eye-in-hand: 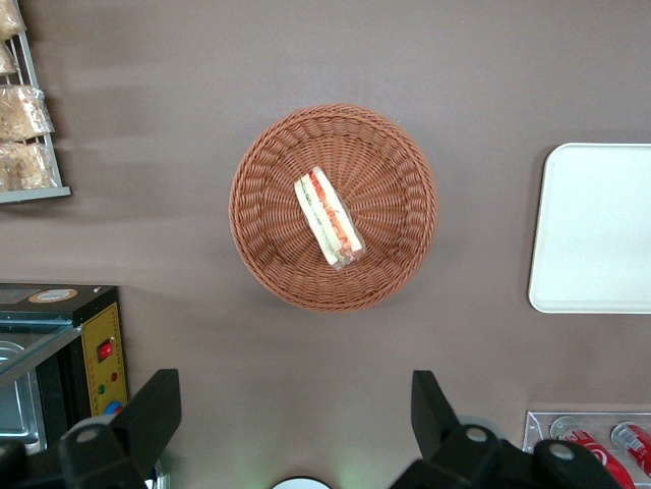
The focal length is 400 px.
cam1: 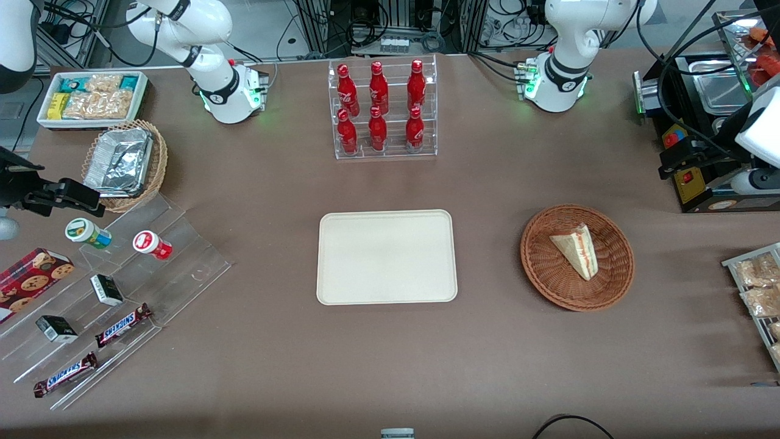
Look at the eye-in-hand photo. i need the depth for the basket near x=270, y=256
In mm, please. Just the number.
604
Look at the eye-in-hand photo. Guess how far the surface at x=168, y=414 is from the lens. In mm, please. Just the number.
138
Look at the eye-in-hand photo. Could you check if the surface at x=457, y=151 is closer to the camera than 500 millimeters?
No.
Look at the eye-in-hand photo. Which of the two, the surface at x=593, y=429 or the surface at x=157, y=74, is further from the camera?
surface at x=593, y=429
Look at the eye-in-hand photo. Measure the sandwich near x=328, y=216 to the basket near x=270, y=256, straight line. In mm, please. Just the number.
134
